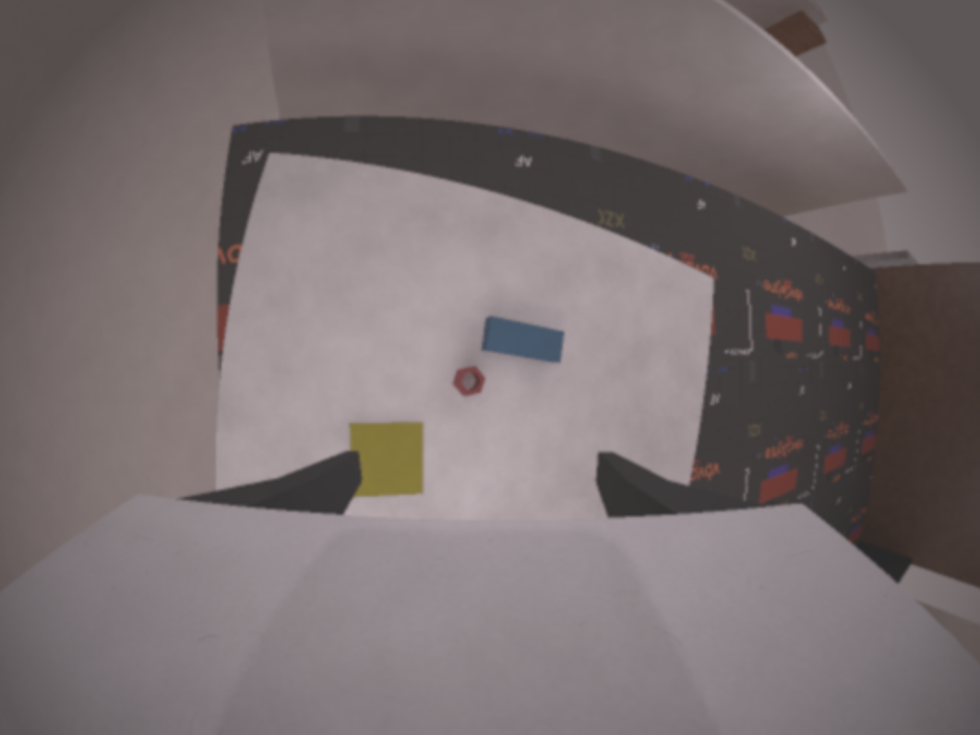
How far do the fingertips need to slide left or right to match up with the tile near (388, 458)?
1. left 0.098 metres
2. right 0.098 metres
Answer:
1. left 0.098 metres
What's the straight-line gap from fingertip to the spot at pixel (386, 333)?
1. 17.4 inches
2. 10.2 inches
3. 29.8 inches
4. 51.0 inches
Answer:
2. 10.2 inches
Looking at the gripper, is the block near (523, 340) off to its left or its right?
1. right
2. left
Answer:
1. right
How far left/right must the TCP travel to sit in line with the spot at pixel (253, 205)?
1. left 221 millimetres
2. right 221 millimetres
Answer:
1. left 221 millimetres
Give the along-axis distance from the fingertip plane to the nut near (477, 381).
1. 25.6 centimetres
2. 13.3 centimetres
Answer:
1. 25.6 centimetres
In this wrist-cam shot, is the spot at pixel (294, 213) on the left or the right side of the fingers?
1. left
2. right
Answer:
1. left
